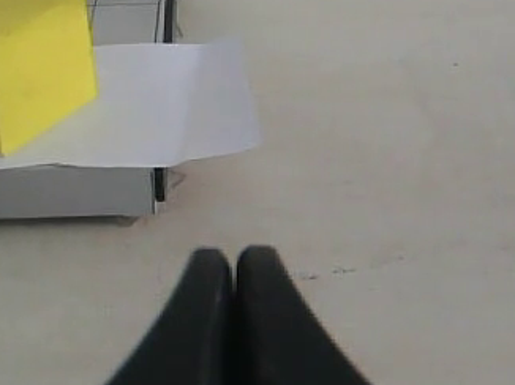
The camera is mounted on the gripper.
remaining gripper advance to the paper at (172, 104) in centimeters? Tell me briefly.
Answer: 27.0 cm ahead.
Within 5 cm, is the end effector aimed at the paper?
Answer: nope
